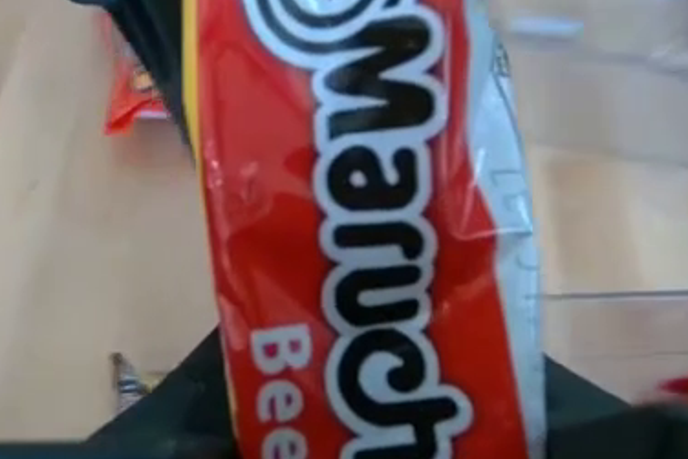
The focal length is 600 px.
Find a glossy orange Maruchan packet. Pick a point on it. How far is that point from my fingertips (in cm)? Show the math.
Where the fingertips would meet: at (323, 326), depth ≈ 10.9 cm
Glossy orange Maruchan packet: at (348, 105), depth ≈ 6.0 cm
Forward = object depth - fingertip depth = 6.0 - 10.9 = -4.9 cm
Right of the fingertips ≈ -0.2 cm
Down from the fingertips ≈ -3.1 cm
Distance = √(forward² + right² + down²) = √((-4.9)² + (-0.2)² + (-3.1)²) = 5.8 cm
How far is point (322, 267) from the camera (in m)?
0.060
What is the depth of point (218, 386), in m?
0.069
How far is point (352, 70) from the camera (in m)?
0.060
